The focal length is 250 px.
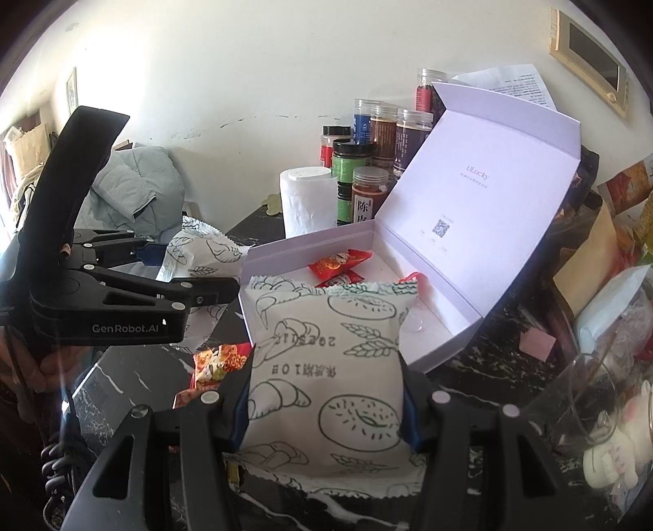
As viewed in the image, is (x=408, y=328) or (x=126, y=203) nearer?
(x=408, y=328)

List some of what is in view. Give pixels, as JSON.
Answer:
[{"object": "glass", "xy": [587, 400]}]

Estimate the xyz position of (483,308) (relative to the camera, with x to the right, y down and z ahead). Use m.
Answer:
(0.167, 0.027, 0.225)

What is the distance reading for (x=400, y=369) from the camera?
85mm

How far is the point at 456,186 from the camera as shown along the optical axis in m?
0.268

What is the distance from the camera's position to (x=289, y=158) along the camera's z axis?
579 mm

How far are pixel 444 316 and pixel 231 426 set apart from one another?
0.277 meters

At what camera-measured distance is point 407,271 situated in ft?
1.084

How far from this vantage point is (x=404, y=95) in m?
0.382

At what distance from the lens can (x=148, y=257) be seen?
162 millimetres

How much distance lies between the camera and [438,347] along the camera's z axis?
0.204 meters

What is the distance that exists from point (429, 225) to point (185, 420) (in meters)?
0.314

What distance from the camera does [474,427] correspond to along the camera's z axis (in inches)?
2.45

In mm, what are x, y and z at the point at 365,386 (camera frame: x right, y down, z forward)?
(14, 35, 79)

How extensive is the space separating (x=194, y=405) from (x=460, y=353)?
0.283m

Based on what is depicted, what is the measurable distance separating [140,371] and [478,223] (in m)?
0.442

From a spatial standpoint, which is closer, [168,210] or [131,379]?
[131,379]

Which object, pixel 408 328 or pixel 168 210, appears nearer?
pixel 408 328
